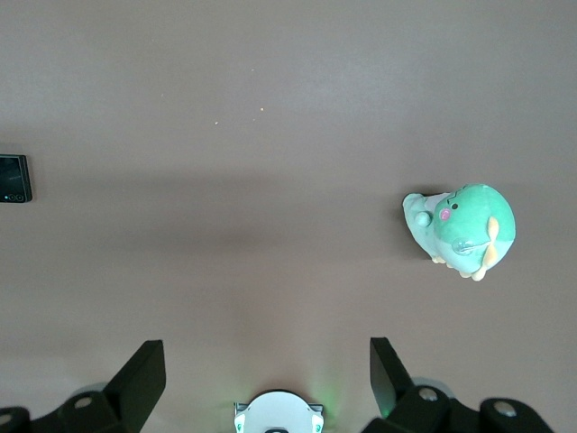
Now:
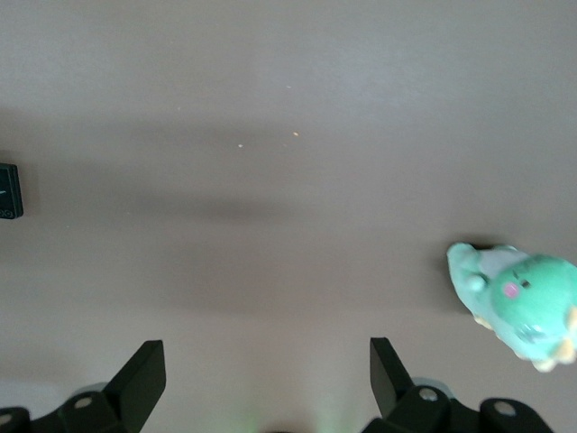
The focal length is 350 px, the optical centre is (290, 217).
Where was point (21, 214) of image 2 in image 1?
[30, 198]
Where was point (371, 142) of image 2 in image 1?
[326, 110]
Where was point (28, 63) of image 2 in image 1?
[33, 66]
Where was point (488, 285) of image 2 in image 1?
[432, 219]
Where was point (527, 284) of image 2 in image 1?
[456, 206]
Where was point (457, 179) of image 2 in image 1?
[402, 137]
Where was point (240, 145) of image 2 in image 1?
[215, 122]
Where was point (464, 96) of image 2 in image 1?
[398, 65]
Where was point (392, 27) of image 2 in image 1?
[332, 14]
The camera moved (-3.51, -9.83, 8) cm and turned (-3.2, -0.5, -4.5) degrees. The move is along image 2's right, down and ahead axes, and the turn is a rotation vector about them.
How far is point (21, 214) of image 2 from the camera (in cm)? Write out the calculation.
In image 1: (30, 198)
Lens distortion: small
With the camera's turn undone = (30, 198) rotated by (3.2, 0.5, 4.5) degrees = (36, 158)
Disparity in y = 158 - 214 = -56 px
Pixels from centre = 158 - 217 = -59 px
Depth = (focal length · move down - pixels from centre · move ahead) / disparity = (350 · (-9.83) - (-59) · 8) / (-56) = (-3440.5 - (-472)) / (-56) = -2968.5 / (-56) = 53.0 cm
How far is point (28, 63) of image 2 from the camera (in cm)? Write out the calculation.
In image 1: (33, 66)
Lens distortion: small
With the camera's turn undone = (33, 66) rotated by (3.2, 0.5, 4.5) degrees = (44, 23)
Disparity in y = 23 - 63 = -40 px
Pixels from centre = 23 - 217 = -194 px
Depth = (focal length · move down - pixels from centre · move ahead) / disparity = (350 · (-9.83) - (-194) · 8) / (-40) = (-3440.5 - (-1552)) / (-40) = -1888.5 / (-40) = 47.2 cm
